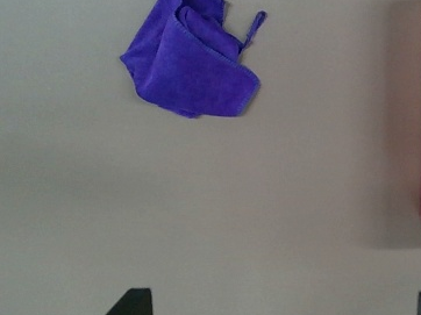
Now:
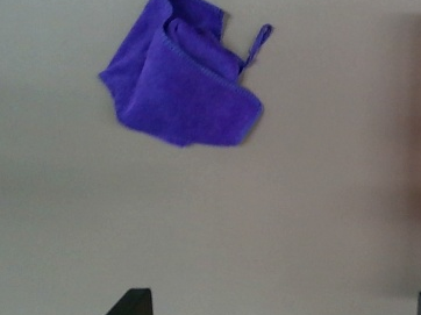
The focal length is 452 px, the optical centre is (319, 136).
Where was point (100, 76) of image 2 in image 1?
[121, 58]
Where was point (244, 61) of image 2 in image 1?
[243, 42]
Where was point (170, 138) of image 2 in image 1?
[181, 110]
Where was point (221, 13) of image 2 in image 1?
[222, 2]
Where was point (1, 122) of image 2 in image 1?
[37, 100]
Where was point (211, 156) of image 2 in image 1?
[216, 126]
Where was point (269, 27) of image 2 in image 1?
[263, 13]
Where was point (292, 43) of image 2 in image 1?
[283, 27]
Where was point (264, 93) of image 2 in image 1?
[260, 70]
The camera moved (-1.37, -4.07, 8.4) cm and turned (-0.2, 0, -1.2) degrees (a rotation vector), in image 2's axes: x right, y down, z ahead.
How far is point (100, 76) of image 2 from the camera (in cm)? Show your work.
In image 1: (121, 58)
Lens distortion: small
Without the rotation = (121, 58) rotated by (0.2, 0, 1.2) degrees = (123, 52)
Disparity in y = 52 − 76 = -24 px
Pixels from centre = 52 − 136 = -84 px
Depth = (focal length × move down − pixels from centre × move ahead) / disparity = (452 × (-4.07) − (-84) × 8.4) / (-24) = (-1839.64 − (-705.6)) / (-24) = -1134.04 / (-24) = 47.3 cm
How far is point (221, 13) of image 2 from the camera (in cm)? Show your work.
In image 1: (222, 2)
Lens distortion: small
Without the rotation = (222, 2) rotated by (0.2, 0, 1.2) degrees = (225, -2)
Disparity in y = -2 − 13 = -15 px
Pixels from centre = -2 − 136 = -138 px
Depth = (focal length × move down − pixels from centre × move ahead) / disparity = (452 × (-4.07) − (-138) × 8.4) / (-15) = (-1839.64 − (-1159.2)) / (-15) = -680.44 / (-15) = 45.4 cm
